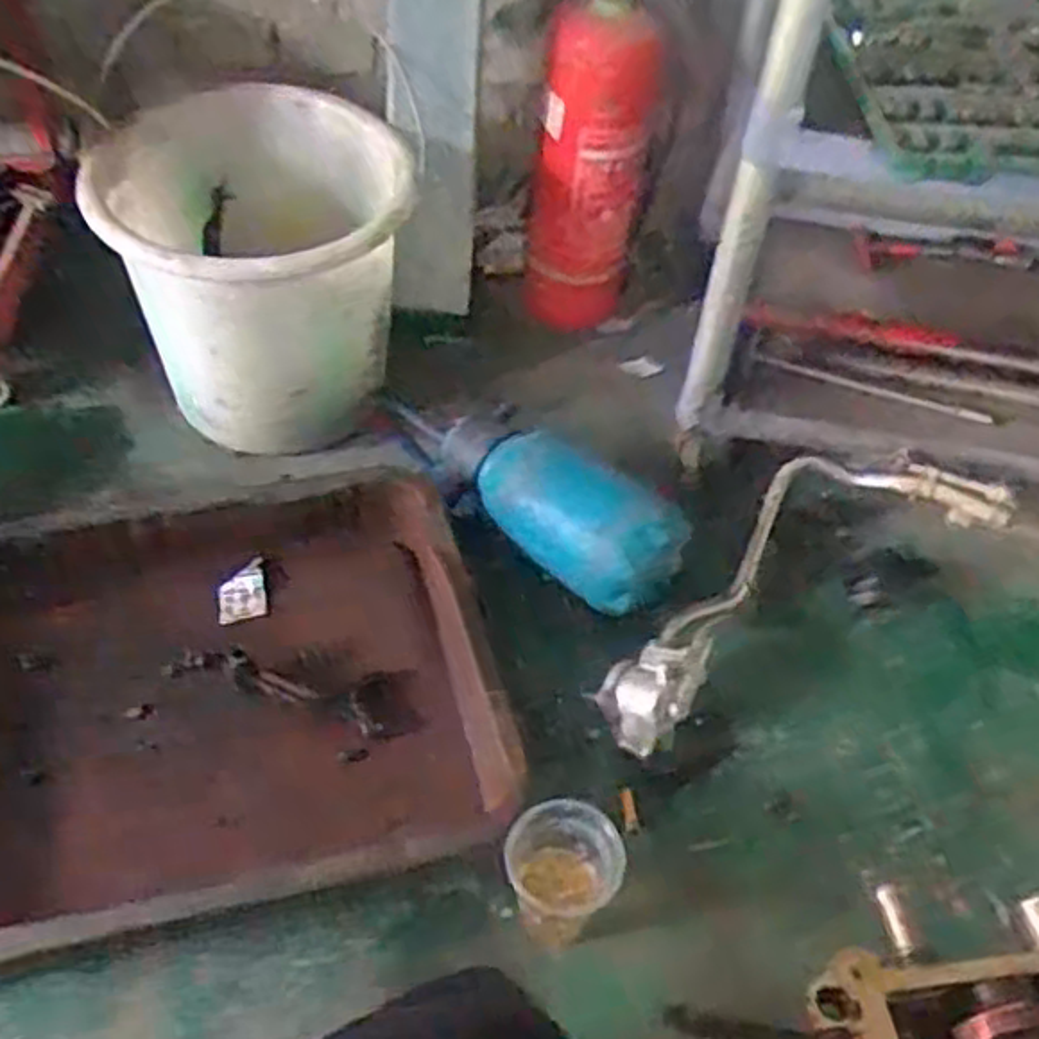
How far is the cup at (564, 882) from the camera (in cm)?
89.5
